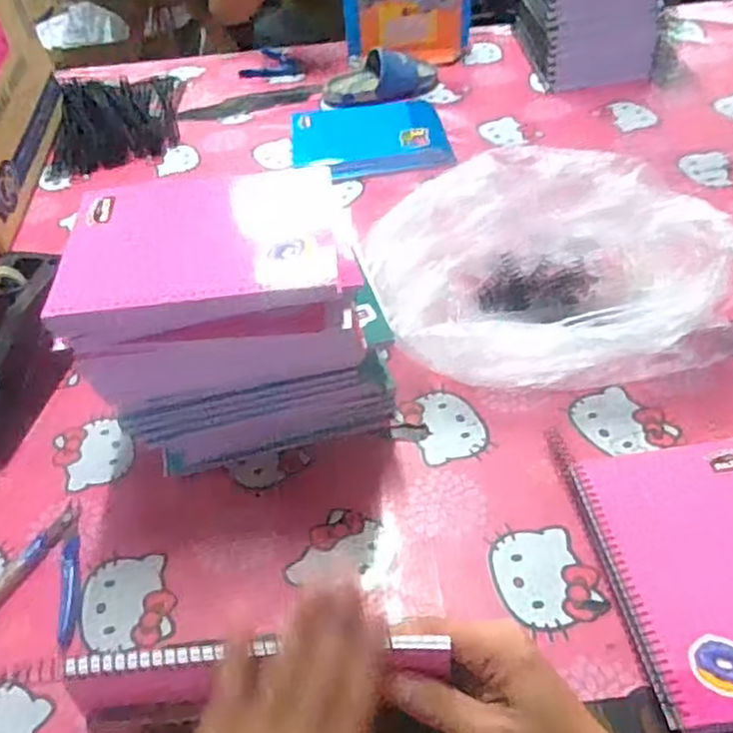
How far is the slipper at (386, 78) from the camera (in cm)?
103.4
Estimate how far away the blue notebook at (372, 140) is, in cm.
93.6
